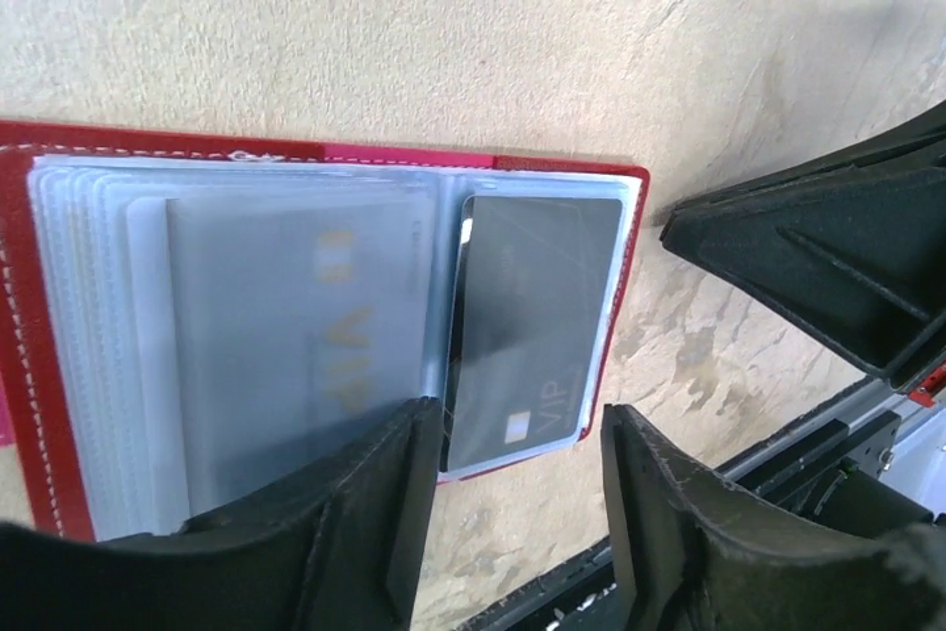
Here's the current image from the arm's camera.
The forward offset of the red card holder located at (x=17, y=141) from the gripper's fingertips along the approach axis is 0.2 inches.
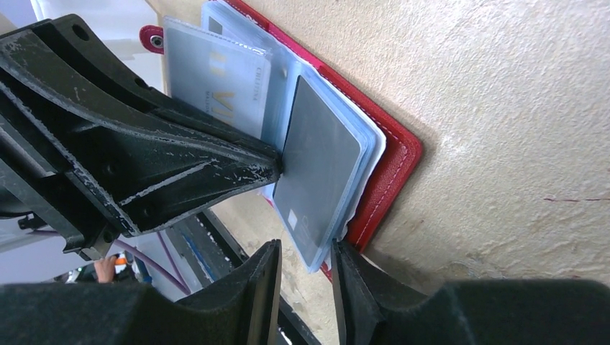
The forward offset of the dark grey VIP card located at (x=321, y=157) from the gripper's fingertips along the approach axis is 1.0 inches.
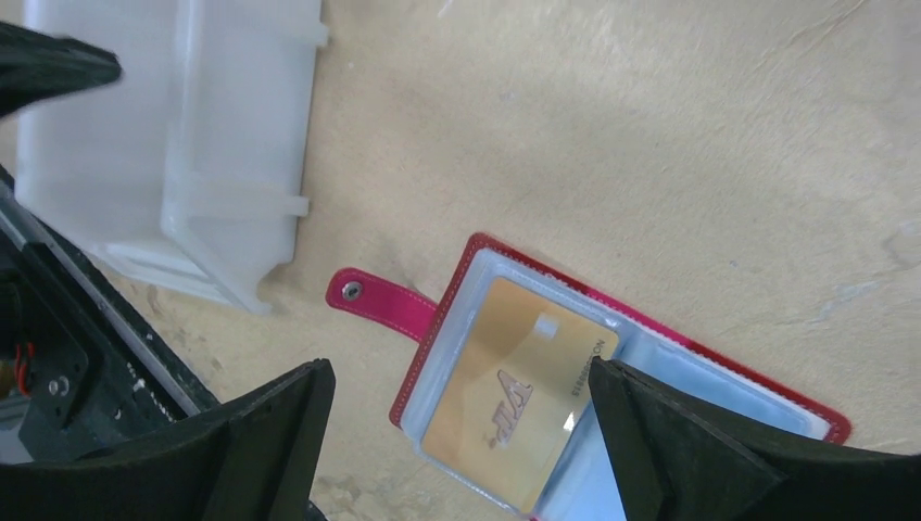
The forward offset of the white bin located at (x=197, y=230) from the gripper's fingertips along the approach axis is 2.9 inches.
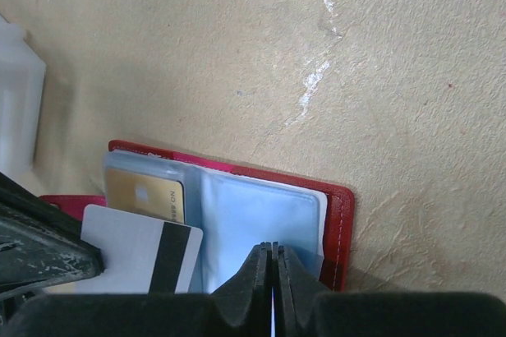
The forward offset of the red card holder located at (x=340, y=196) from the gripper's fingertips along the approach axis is 0.5 inches.
